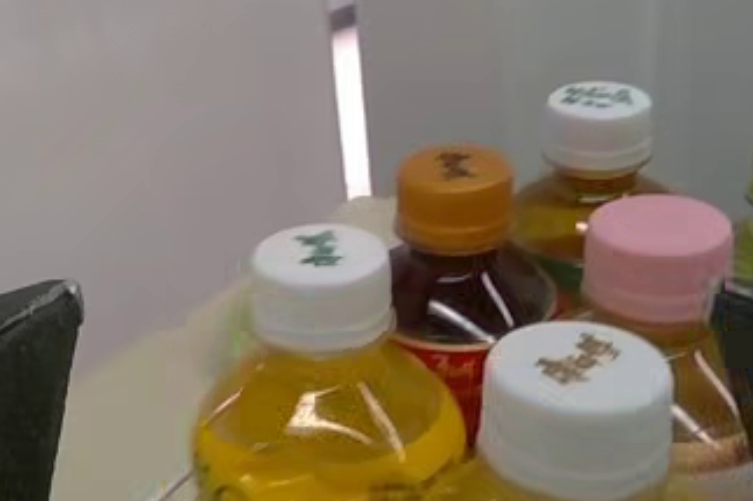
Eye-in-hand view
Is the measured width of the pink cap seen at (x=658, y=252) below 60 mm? yes
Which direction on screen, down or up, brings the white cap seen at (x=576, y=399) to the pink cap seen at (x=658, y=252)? up
